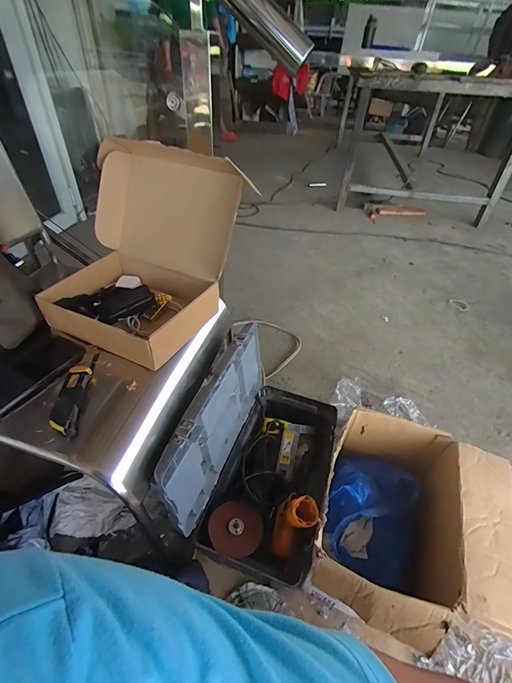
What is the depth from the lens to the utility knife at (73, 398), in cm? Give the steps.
Edges: (91, 348), (64, 437)
Actual span parallel to the image plane ≈ 14.8 cm
Apparent span = √((91 − 64)² + (437 − 348)²) = 93 px
Focal length ≈ 330 px
Distance from the camera = focal length × actual span / apparent span = 330 × 14.8 / 93 = 52.5 cm
